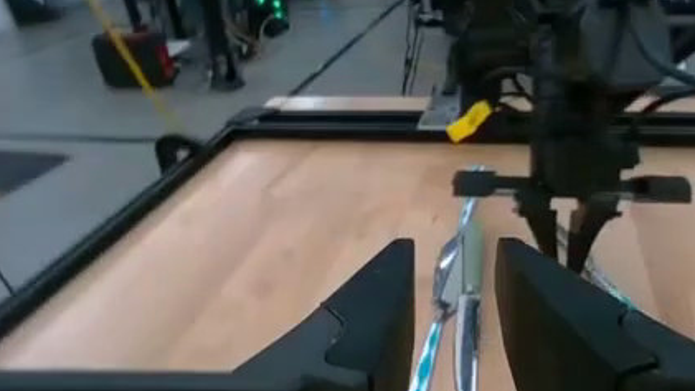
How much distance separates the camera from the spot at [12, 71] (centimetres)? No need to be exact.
528 centimetres.
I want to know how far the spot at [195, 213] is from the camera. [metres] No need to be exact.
0.65 metres.
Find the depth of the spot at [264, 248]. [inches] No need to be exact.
22 inches.
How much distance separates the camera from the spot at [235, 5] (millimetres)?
5008 millimetres.
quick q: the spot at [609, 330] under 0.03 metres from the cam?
No.
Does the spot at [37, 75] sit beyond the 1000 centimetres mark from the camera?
No.
